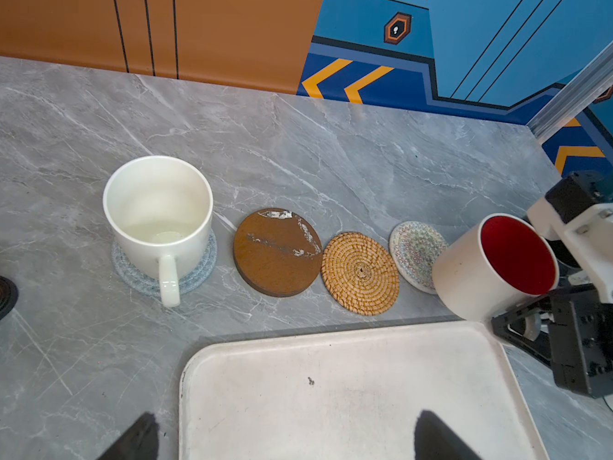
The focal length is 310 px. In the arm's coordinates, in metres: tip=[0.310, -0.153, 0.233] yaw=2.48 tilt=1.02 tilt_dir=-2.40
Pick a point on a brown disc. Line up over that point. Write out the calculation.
Brown disc: at (276, 245)
Spot straight below the gripper: (220, 445)
Error right in the picture ≈ 0.046 m
Error up in the picture ≈ 0.195 m
Picture right, in the arm's axes = (cos(yaw), sin(yaw)) = (cos(2.48), sin(2.48)) = (-0.789, 0.614)
Picture up, in the arm's axes = (-sin(yaw), cos(yaw)) = (-0.614, -0.789)
Move = error right × picture right + error up × picture up = 0.046 × (-0.789, 0.614) + 0.195 × (-0.614, -0.789) = (-0.156, -0.126) m
Target = tip + move = (0.310, -0.153) + (-0.156, -0.126) = (0.154, -0.279) m
Distance to move = √((-0.156)² + (-0.126)²) = 0.201 m
Lined up before moving (within 0.02 m)? 0.201 ≥ 0.02, so no
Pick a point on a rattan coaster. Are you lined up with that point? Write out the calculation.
Rattan coaster: at (359, 269)
Spot straight below the gripper: (220, 445)
Error right in the picture ≈ 0.155 m
Error up in the picture ≈ 0.180 m
Picture right, in the arm's axes = (cos(yaw), sin(yaw)) = (cos(2.48), sin(2.48)) = (-0.789, 0.614)
Picture up, in the arm's axes = (-sin(yaw), cos(yaw)) = (-0.614, -0.789)
Move = error right × picture right + error up × picture up = 0.155 × (-0.789, 0.614) + 0.180 × (-0.614, -0.789) = (-0.233, -0.047) m
Target = tip + move = (0.310, -0.153) + (-0.233, -0.047) = (0.077, -0.200) m
Distance to move = √((-0.233)² + (-0.047)²) = 0.238 m
Lined up (within 0.02 m)? 0.238 ≥ 0.02, so no
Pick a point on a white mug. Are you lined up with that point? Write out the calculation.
White mug: at (157, 193)
Spot straight below the gripper: (220, 445)
Error right in the picture ≈ -0.084 m
Error up in the picture ≈ 0.193 m
Picture right, in the arm's axes = (cos(yaw), sin(yaw)) = (cos(2.48), sin(2.48)) = (-0.789, 0.614)
Picture up, in the arm's axes = (-sin(yaw), cos(yaw)) = (-0.614, -0.789)
Move = error right × picture right + error up × picture up = -0.084 × (-0.789, 0.614) + 0.193 × (-0.614, -0.789) = (-0.052, -0.204) m
Target = tip + move = (0.310, -0.153) + (-0.052, -0.204) = (0.258, -0.357) m
Distance to move = √((-0.052)² + (-0.204)²) = 0.211 m
Lined up (within 0.02 m)? 0.211 ≥ 0.02, so no
